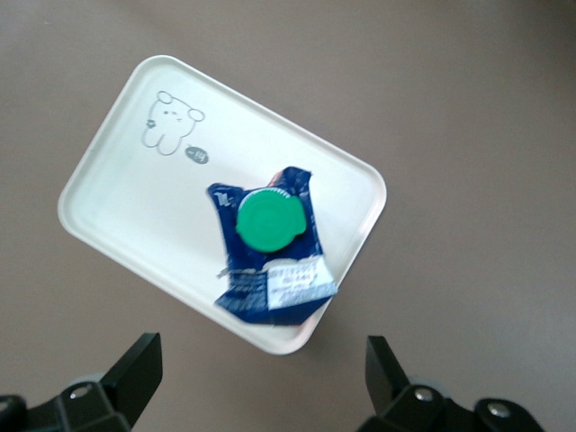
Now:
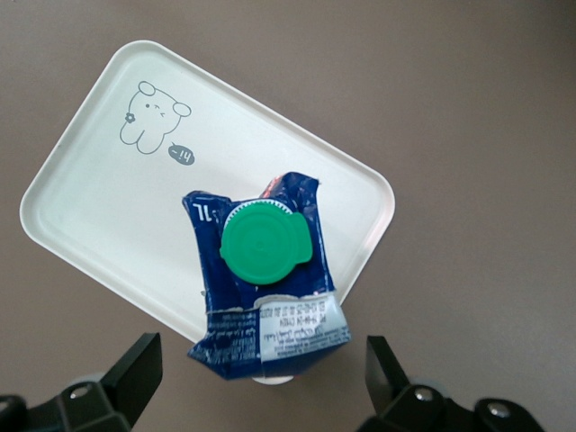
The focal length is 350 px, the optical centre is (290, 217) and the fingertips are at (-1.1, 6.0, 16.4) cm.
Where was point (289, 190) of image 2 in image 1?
[288, 180]
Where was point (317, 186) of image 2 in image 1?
[309, 177]
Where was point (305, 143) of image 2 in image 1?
[305, 141]
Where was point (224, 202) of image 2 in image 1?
[238, 191]
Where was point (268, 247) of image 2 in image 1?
[273, 224]
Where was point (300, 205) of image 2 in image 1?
[296, 191]
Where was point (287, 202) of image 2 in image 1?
[287, 189]
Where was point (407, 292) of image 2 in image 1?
[399, 272]
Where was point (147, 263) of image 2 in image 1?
[169, 250]
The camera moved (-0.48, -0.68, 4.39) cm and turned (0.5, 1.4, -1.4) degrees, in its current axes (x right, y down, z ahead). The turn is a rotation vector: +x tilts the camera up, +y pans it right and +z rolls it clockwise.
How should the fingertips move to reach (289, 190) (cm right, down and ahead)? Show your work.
In image 1: (288, 180)
Lens distortion: small
With the camera's turn undone = (288, 180) rotated by (-0.5, -1.4, 1.4) degrees = (280, 183)
Disparity in x = 280 − 289 = -9 px, too small to triangulate
Estimated depth ≈ 15.0 cm
Right of the camera = (x − centre x) × depth ÷ focal length = (289 − 290) × 15.0 ÷ 350 = 0.0 cm
Down from the camera = (y − centre y) × depth ÷ focal length = (190 − 217) × 15.0 ÷ 350 = -1.2 cm
From the fingertips = (right, down, depth) − fingertips = (0.0, -1.2, 15.0) − (-1.1, 6.0, 16.4) = (1.1, -7.2, -1.4) cm
Between the fingers? no
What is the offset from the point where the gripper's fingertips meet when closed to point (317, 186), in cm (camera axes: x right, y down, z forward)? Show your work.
In image 1: (309, 177)
Lens distortion: small, but the shift is too small to rely on once the turn is undone
Estimated depth ≈ 14.7 cm
Right of the camera = (x − centre x) × depth ÷ focal length = (317 − 290) × 14.7 ÷ 350 = 1.1 cm
Down from the camera = (y − centre y) × depth ÷ focal length = (186 − 217) × 14.7 ÷ 350 = -1.3 cm
From the fingertips = (right, down, depth) − fingertips = (1.1, -1.3, 14.7) − (-1.1, 6.0, 16.4) = (2.2, -7.3, -1.7) cm
Between the fingers? no
